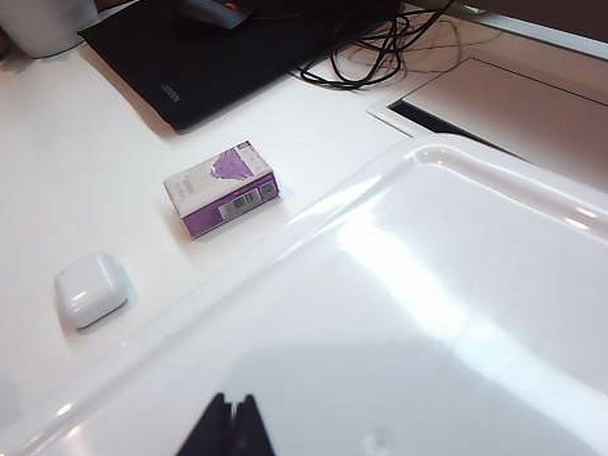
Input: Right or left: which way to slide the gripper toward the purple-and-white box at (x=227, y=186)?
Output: Horizontally, the purple-and-white box at (x=227, y=186) is offset from the gripper to the left.
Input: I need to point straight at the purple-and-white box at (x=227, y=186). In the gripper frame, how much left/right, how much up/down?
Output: The in-plane displacement from the gripper axis to the purple-and-white box at (x=227, y=186) amounts to 4.4 cm to the left and 13.8 cm down.
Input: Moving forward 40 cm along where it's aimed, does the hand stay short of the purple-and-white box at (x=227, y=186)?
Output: no
